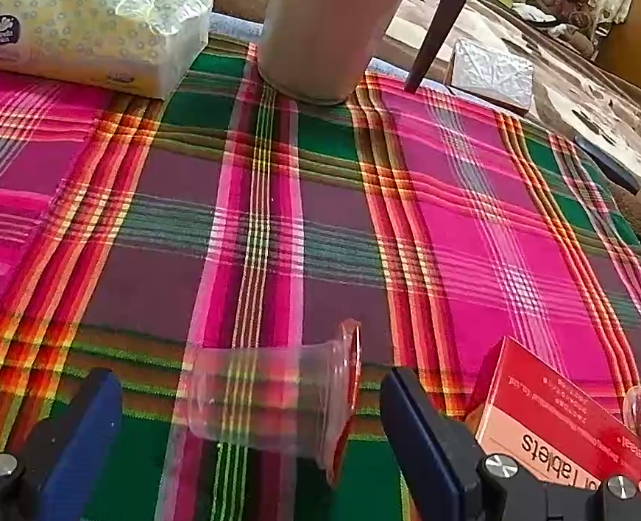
Q1. How far from the camera would you say point x=23, y=427 is? Answer in a sentence.
A1. From where the picture was taken, point x=23, y=427 is about 10.3cm away.

Q2. Distance of point x=31, y=403 from the lens? Answer in a sentence.
A2. The camera depth at point x=31, y=403 is 10.8cm.

Q3. Is the distance from the camera to point x=268, y=311 greater than the distance to point x=471, y=54? Answer yes or no.
A3. no

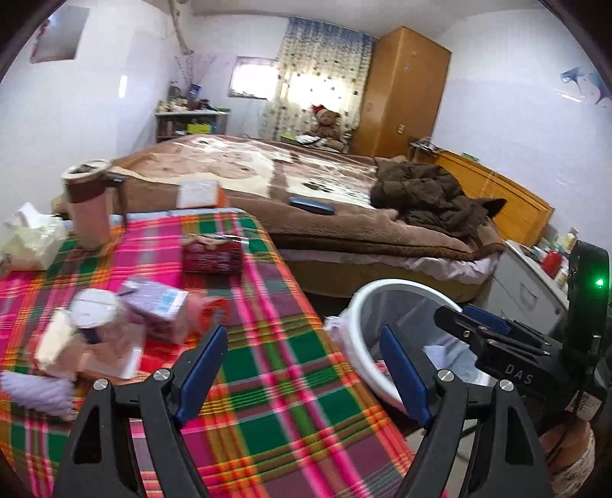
Q4. How far from the camera would you say point x=145, y=142 is? Answer in a sentence.
A4. From where the picture was taken, point x=145, y=142 is about 167.1cm away.

Q5. Distance of point x=221, y=393 from the lens? Answer in a sentence.
A5. The camera depth at point x=221, y=393 is 18.0cm.

Q6. Is the distance from the camera to point x=336, y=450 greater than the distance to point x=489, y=246? Answer yes or no.
A6. no

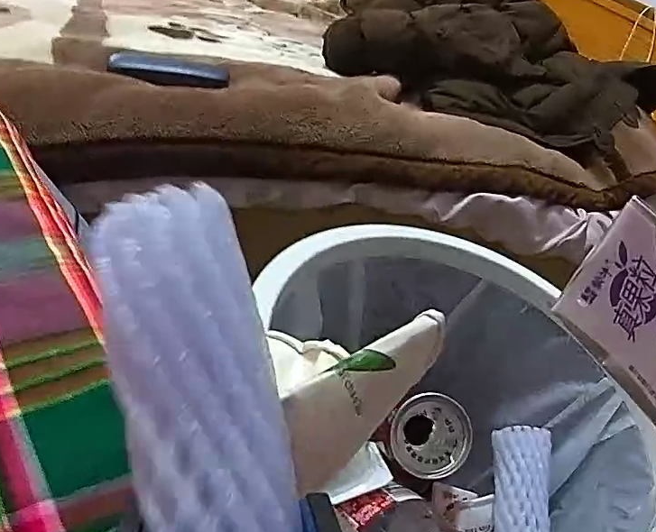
Q7. How far from the camera would you say point x=244, y=394 is? Answer in a sentence.
A7. From where the picture was taken, point x=244, y=394 is about 10.9cm away.

Q8. Distance of point x=393, y=64 from the lens? Answer in a sentence.
A8. The camera depth at point x=393, y=64 is 81.4cm.

Q9. Is the distance from the camera to point x=590, y=432 greater than the distance to point x=291, y=64? Answer yes or no.
A9. no

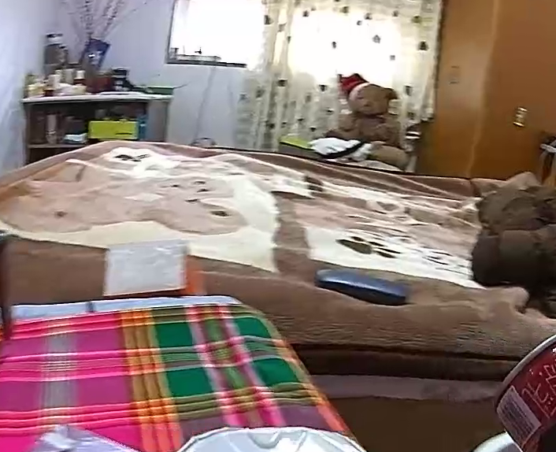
Q10. How far from the camera would you say point x=413, y=117 is? Answer in a sentence.
A10. From where the picture was taken, point x=413, y=117 is about 264.5cm away.

Q11. Distance of point x=377, y=337 from the lens? Answer in a sentence.
A11. The camera depth at point x=377, y=337 is 62.0cm.

Q12. Is the distance from the camera to point x=299, y=3 greater than the distance to point x=399, y=397? Answer yes or no.
A12. yes

